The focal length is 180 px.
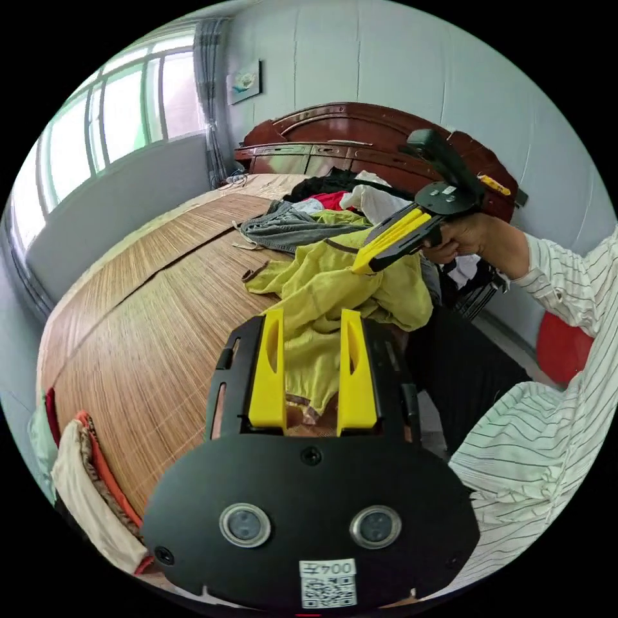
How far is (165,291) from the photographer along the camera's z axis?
517 millimetres

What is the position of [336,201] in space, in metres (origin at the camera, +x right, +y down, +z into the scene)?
(0.107, -0.469, 0.671)

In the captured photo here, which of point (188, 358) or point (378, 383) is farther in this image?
point (188, 358)

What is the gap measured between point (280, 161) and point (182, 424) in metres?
1.845

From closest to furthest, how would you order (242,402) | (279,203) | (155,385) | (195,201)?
(242,402)
(155,385)
(279,203)
(195,201)

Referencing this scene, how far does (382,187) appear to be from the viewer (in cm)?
73.8

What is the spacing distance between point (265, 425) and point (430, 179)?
4.309 ft

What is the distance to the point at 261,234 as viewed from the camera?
0.632m

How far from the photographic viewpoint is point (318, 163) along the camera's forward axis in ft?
3.607

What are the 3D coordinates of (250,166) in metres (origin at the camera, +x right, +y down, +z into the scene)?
(-0.614, -1.523, 1.447)

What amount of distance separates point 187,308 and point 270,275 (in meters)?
0.271

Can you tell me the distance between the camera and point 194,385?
33.5 cm

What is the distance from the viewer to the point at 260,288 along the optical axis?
0.500 m

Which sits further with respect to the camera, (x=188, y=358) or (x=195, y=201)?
(x=195, y=201)

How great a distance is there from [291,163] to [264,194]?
45.8 centimetres

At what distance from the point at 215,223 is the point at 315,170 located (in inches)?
34.64

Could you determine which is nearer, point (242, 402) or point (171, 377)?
point (242, 402)

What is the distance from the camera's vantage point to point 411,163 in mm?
775

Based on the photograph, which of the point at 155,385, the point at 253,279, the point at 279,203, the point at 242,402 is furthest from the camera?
the point at 279,203

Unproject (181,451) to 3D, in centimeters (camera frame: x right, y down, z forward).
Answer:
(-25.7, 27.2, 24.3)

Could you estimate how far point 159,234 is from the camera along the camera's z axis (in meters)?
0.830

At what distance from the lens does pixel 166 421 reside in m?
0.277

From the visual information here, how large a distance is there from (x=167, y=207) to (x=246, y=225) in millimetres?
1859
